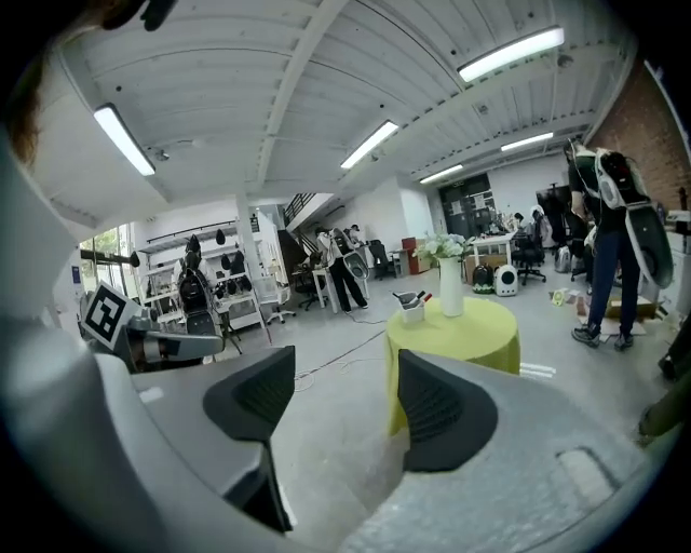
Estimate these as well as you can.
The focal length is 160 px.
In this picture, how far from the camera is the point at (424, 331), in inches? 20.8 in
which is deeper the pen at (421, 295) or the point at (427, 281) the point at (427, 281)
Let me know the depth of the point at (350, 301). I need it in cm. 300.6 cm
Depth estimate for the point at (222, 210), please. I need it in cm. 491.4 cm
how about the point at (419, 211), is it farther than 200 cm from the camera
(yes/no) yes
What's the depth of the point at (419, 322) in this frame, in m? 0.597 m
